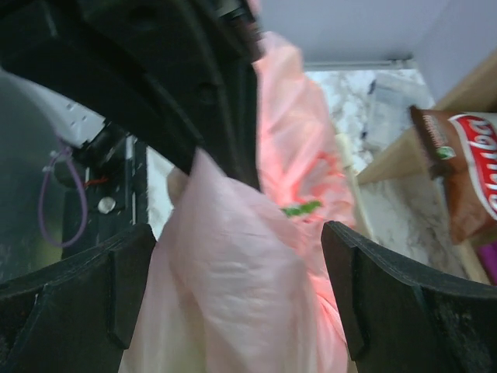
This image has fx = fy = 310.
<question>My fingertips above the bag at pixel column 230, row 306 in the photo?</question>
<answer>Yes</answer>
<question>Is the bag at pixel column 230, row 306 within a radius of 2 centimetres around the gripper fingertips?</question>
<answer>No</answer>
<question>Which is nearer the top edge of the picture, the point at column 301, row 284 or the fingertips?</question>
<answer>The fingertips</answer>
